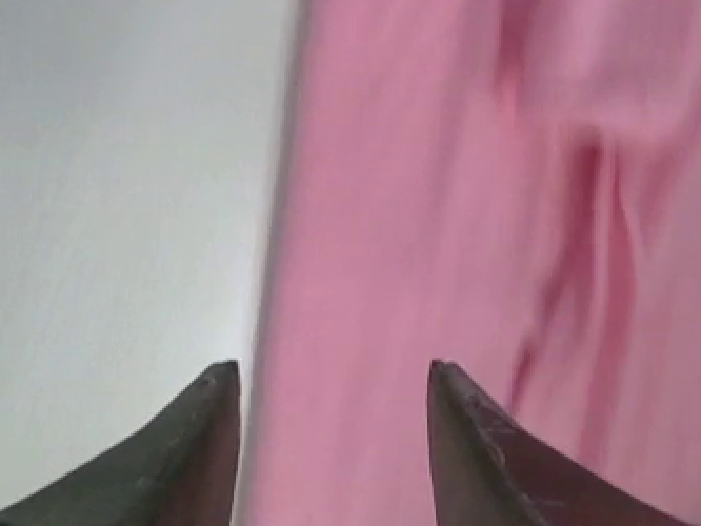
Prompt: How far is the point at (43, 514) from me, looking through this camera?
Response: 3.1 in

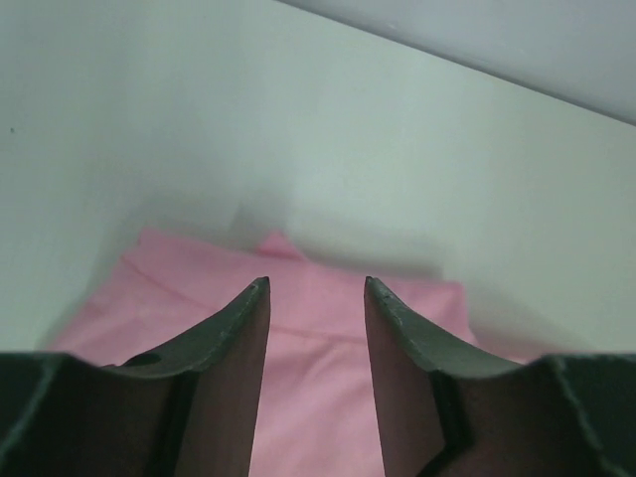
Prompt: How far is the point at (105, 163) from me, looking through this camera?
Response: 8.1 in

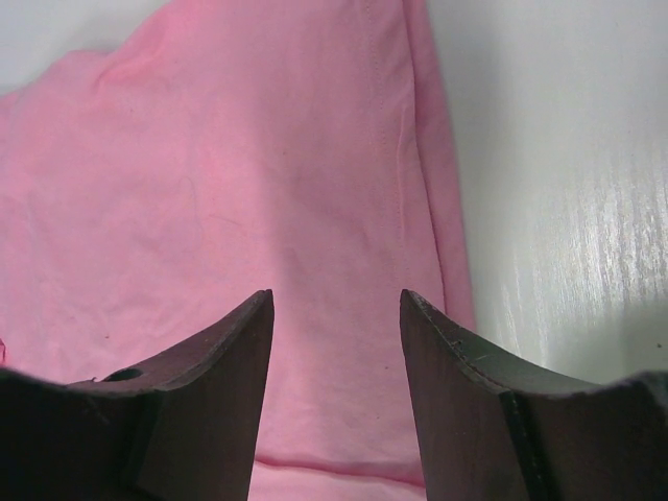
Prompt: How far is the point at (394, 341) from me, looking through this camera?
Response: 8.0 in

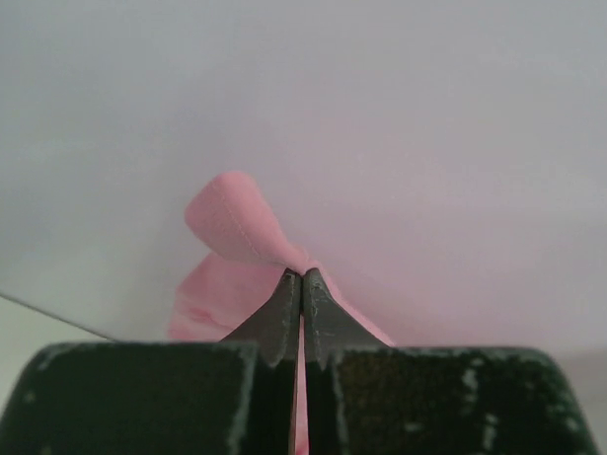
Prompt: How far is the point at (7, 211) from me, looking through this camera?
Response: 18.2 in

